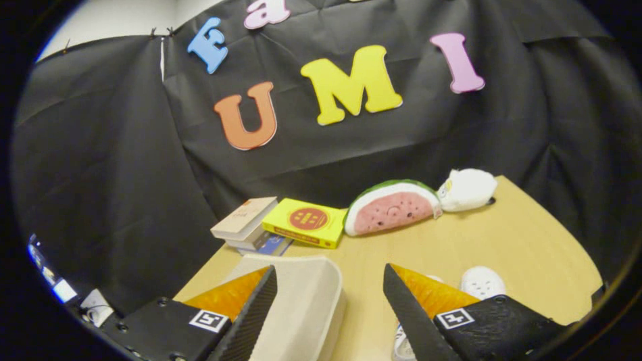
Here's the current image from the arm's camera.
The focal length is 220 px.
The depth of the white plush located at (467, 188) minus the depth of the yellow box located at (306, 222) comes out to -15.2 cm.
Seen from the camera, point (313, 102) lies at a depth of 84.9 cm.
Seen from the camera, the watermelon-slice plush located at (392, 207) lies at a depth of 59.8 cm.
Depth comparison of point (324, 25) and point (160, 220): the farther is point (160, 220).
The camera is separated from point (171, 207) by 88.7 cm.
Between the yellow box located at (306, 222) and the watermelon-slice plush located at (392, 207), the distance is 26.9 cm.
